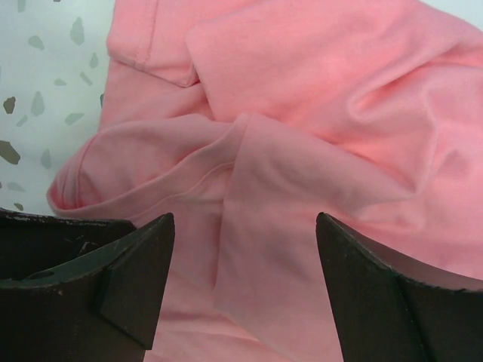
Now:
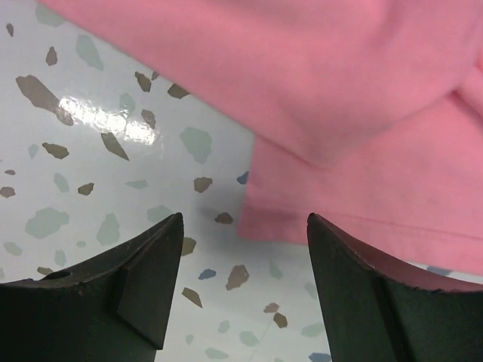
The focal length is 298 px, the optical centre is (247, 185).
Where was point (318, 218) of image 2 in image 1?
on the gripper
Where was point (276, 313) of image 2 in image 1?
out of view
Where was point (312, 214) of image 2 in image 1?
on the gripper
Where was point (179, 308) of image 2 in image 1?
out of view
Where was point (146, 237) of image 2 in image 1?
on the gripper
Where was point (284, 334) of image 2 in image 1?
out of view
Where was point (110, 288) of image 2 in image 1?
on the gripper
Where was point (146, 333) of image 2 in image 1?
on the gripper
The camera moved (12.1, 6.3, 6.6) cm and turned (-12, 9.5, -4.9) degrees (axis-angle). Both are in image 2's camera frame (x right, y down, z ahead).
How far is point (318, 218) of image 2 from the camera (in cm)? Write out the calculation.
Same point in image 1: it moves with the camera, so can't triangulate
Depth ≈ 13.3 cm
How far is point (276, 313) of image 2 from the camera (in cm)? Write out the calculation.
Same point in image 1: out of view, so can't triangulate
Depth ≈ 19.8 cm
